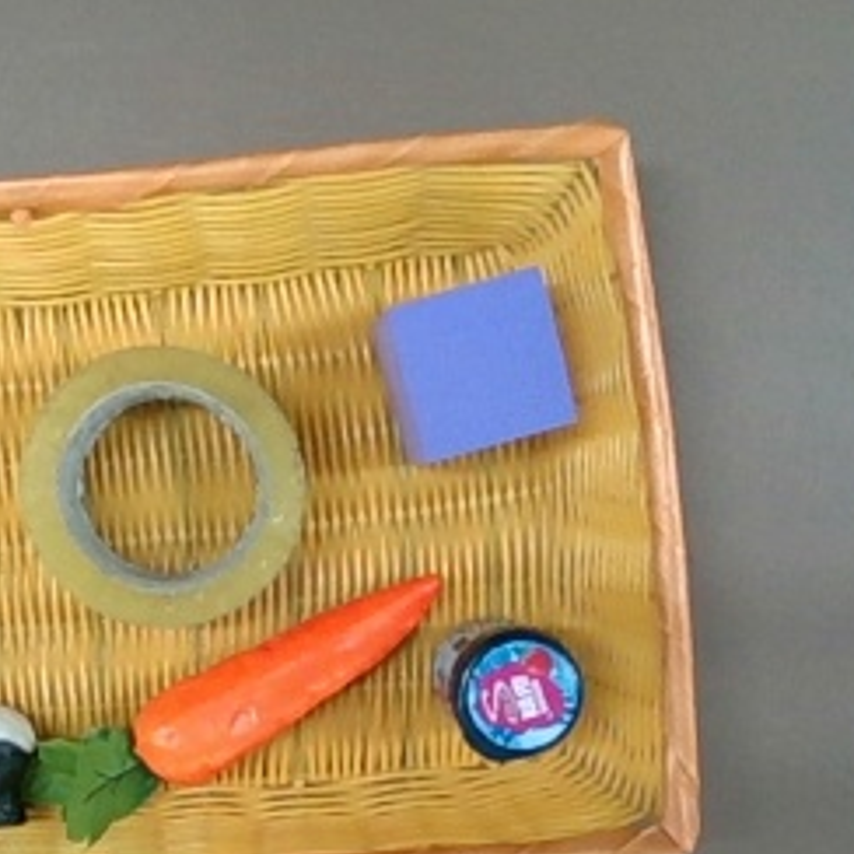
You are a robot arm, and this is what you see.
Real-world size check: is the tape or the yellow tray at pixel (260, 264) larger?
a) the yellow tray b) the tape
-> a
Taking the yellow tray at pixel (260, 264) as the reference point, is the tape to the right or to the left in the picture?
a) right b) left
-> b
